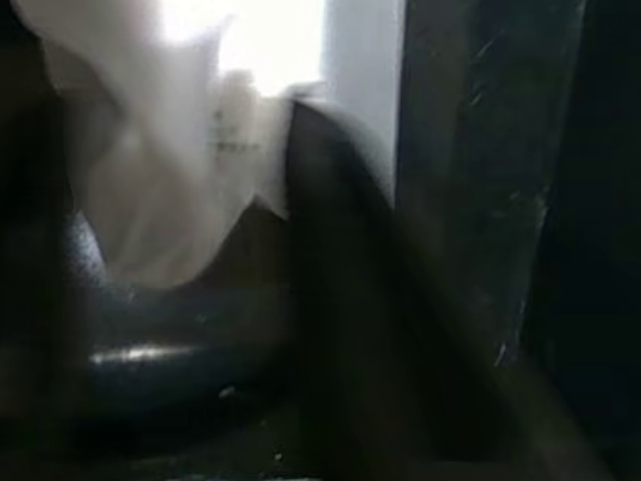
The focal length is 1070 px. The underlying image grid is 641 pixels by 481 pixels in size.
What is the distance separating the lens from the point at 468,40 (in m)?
0.168

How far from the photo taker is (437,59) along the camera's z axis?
0.551 ft

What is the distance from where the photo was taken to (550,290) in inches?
7.46

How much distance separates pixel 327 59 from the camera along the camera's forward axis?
153 mm

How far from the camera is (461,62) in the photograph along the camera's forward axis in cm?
17.0

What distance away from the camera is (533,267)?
0.627 feet

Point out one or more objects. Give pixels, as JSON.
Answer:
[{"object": "crumpled translucent white plastic packet", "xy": [169, 8]}]
